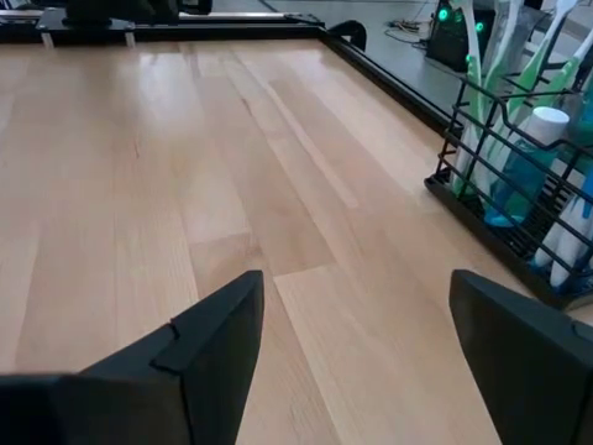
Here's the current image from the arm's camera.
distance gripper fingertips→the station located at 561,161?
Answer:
About 22.2 centimeters from the station located at 561,161.
